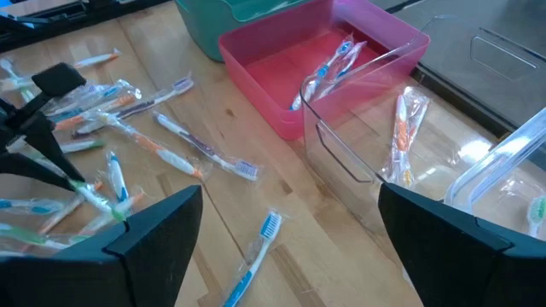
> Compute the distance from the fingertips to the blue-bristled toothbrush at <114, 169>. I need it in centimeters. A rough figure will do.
31 cm
